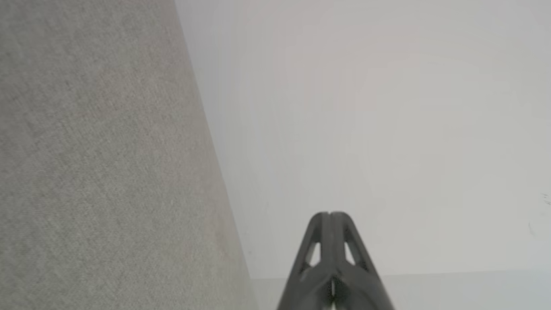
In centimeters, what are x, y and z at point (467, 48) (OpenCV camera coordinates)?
(28.3, -16.1, 46.0)

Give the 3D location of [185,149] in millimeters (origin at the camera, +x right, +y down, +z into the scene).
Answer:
(-87, -5, 347)

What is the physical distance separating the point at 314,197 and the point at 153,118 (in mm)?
431

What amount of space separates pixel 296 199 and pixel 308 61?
0.281 metres

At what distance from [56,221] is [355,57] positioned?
441mm

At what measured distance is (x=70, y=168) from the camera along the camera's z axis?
20.3 cm

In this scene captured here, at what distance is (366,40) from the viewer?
1.622 ft

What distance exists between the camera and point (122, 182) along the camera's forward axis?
0.801 ft

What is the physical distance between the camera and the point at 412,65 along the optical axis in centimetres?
49.4

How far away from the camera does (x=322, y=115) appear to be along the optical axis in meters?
0.572

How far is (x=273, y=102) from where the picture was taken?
1.904 ft

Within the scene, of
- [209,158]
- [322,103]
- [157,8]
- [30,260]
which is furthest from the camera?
[322,103]

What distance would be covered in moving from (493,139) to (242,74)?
1.445ft

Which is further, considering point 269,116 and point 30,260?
point 269,116

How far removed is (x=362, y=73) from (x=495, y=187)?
339 millimetres

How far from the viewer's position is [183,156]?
34.3cm

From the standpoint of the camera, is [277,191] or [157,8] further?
[277,191]

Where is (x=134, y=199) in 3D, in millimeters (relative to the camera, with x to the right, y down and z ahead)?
(-100, 33, 256)

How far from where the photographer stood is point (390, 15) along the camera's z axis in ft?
1.533

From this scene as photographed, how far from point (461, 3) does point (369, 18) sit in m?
0.130

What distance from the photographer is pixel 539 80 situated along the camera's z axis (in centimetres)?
46.0

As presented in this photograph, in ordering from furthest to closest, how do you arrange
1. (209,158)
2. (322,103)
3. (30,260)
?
(322,103) → (209,158) → (30,260)
